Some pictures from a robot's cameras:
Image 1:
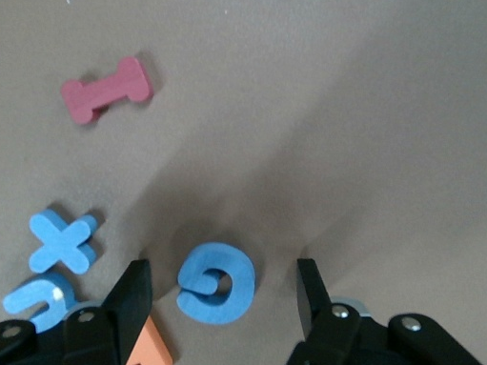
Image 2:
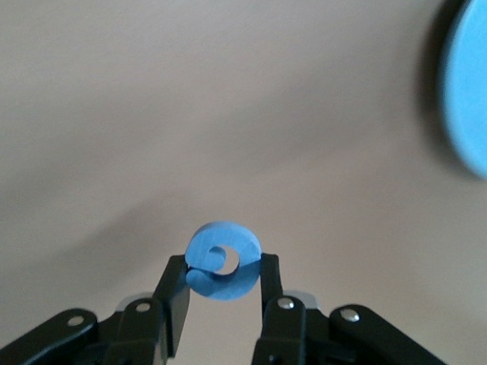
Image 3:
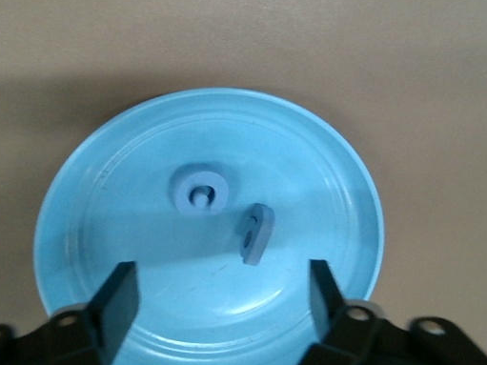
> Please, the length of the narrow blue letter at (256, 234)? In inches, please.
roughly 1.4 inches
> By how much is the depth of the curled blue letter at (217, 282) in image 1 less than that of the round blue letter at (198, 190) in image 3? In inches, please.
2.7 inches
